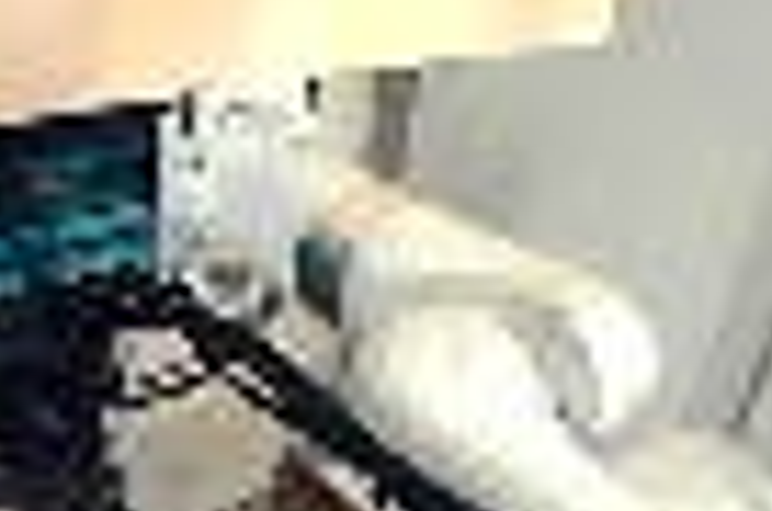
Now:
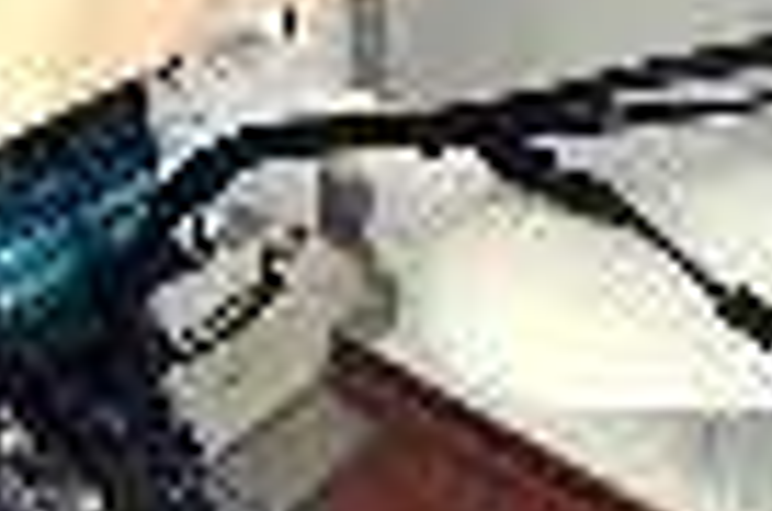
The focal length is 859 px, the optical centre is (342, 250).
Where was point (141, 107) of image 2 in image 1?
[151, 135]
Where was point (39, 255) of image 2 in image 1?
[17, 256]
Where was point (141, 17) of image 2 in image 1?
[172, 44]
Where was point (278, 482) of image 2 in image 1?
out of view
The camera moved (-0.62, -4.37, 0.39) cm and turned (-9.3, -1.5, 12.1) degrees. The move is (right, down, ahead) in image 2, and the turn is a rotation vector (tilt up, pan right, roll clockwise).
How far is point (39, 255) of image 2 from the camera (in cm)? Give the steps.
Same point in image 1: (17, 256)
Lens distortion: too large to triangulate
Depth ≈ 51.5 cm
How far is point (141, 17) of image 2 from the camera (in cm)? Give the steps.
Same point in image 1: (172, 44)
Lens distortion: too large to triangulate
Depth ≈ 45.3 cm
